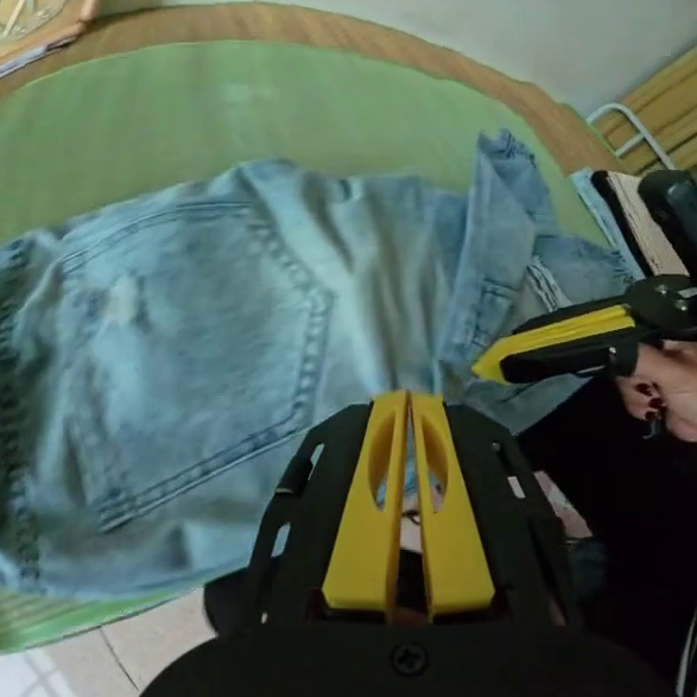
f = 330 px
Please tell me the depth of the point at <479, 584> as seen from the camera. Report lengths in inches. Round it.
2
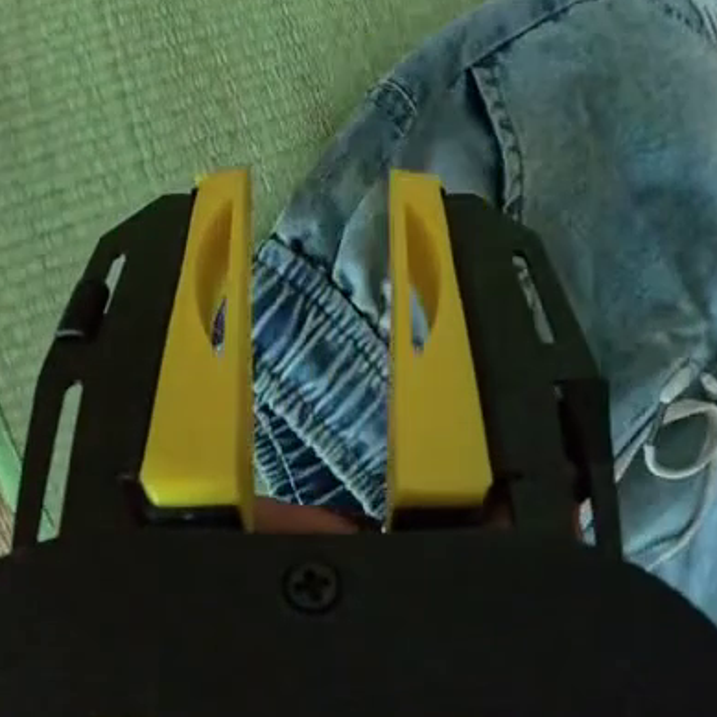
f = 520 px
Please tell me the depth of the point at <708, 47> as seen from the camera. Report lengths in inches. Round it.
13
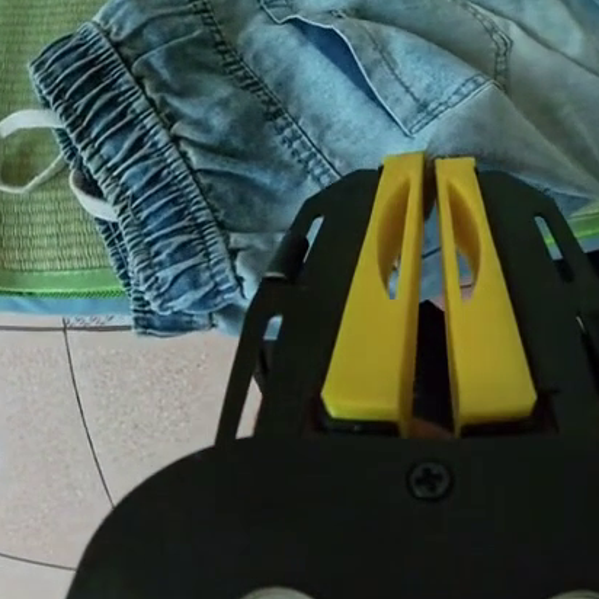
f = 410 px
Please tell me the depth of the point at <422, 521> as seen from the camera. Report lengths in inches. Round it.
2
